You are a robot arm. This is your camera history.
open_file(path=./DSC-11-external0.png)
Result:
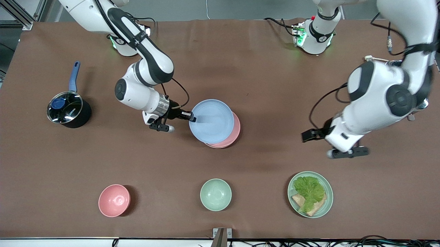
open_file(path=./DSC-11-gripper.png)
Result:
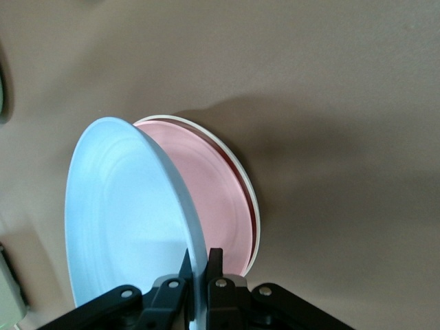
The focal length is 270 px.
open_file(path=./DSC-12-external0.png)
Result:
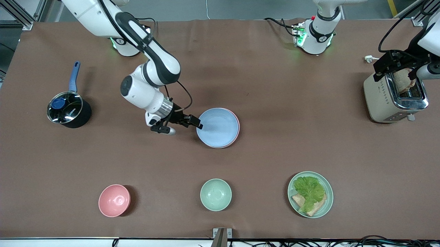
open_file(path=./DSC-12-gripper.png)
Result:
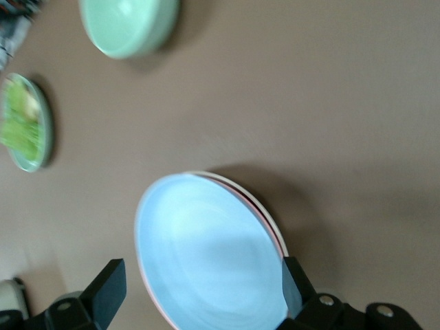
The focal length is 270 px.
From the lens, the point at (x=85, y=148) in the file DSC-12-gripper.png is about four hundred forty-two millimetres away.
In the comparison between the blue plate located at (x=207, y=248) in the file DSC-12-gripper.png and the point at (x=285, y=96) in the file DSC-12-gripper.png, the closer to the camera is the point at (x=285, y=96) in the file DSC-12-gripper.png.
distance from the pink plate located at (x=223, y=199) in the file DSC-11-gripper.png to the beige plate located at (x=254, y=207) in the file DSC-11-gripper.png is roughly twenty-eight millimetres
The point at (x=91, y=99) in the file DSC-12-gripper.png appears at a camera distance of four hundred sixteen millimetres.
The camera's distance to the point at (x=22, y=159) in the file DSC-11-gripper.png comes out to four hundred ninety-two millimetres.
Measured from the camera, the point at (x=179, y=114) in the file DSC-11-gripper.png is two hundred sixty-nine millimetres away.
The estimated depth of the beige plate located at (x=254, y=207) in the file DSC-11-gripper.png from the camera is two hundred twenty-four millimetres.
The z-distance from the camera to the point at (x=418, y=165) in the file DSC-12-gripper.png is one hundred ninety millimetres.
